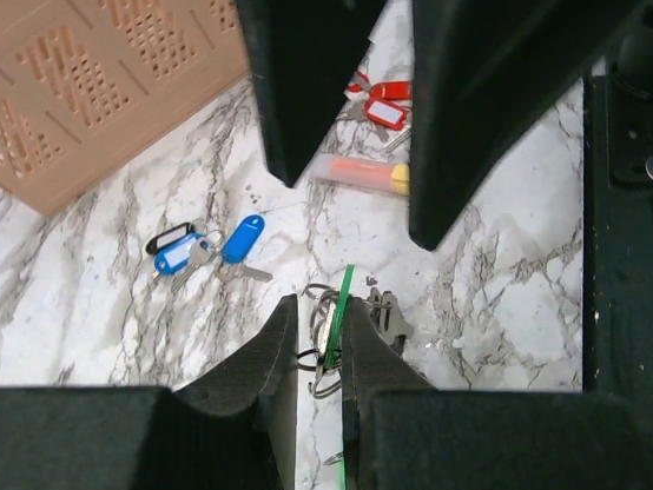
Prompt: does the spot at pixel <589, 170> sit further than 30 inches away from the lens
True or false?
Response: false

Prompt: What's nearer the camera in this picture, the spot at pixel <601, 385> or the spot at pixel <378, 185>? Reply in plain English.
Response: Of the spot at pixel <601, 385> and the spot at pixel <378, 185>, the camera is closer to the spot at pixel <601, 385>.

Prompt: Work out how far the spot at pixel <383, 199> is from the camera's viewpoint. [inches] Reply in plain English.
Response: The spot at pixel <383, 199> appears at a camera distance of 14.5 inches.

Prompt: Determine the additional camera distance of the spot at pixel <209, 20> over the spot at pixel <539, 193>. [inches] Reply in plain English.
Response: From the camera, the spot at pixel <209, 20> is more distant than the spot at pixel <539, 193> by 4.8 inches.

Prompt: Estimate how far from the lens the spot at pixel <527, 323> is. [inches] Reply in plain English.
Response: The picture puts the spot at pixel <527, 323> at a depth of 11.2 inches.

